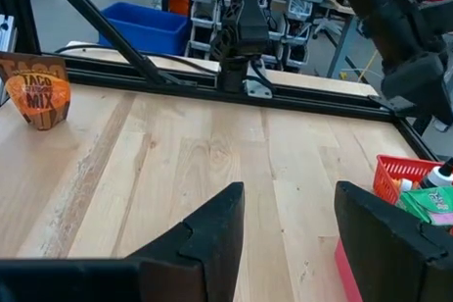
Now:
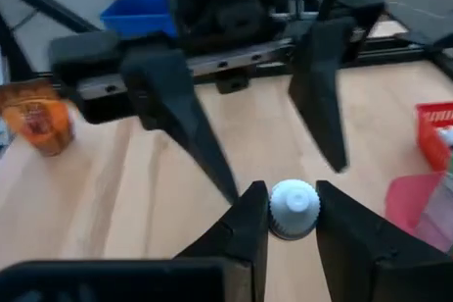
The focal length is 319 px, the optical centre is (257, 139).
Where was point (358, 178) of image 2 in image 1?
[322, 207]
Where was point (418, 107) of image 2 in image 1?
[379, 157]
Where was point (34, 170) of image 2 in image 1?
[21, 139]
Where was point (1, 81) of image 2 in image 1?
[7, 51]
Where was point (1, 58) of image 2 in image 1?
[11, 29]
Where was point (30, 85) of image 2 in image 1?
[45, 61]
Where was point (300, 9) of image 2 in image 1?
[286, 56]
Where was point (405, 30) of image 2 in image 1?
[377, 94]
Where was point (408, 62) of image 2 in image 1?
[376, 121]
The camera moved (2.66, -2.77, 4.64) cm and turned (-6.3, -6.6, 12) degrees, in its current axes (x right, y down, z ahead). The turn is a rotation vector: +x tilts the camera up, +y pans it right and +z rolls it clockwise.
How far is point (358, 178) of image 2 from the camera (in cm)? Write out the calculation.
Match in image 1: (322, 207)
Lens distortion: small
With the camera's turn undone = (322, 207) rotated by (6.3, 6.6, -12) degrees = (369, 154)
Shift in y = 154 - 178 = -24 px
Pixels from centre = 154 - 139 = 15 px
Depth = (focal length · move down - pixels from centre · move ahead) / shift = (319 · (-2.77) - 15 · 4.64) / (-24) = (-883.63 - 69.6) / (-24) = -953.23 / (-24) = 39.7 cm
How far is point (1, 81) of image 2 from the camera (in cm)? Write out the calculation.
Match in image 1: (7, 51)
Lens distortion: small
With the camera's turn undone = (7, 51) rotated by (6.3, 6.6, -12) degrees = (41, 69)
Shift in x = 41 - 1 = 40 px
Pixels from centre = 41 - 257 = -216 px
Depth = (focal length · move right - pixels from centre · move ahead) / shift = (319 · 2.66 - (-216) · 4.64) / 40 = (848.54 - (-1002.24)) / 40 = 1850.78 / 40 = 46.3 cm
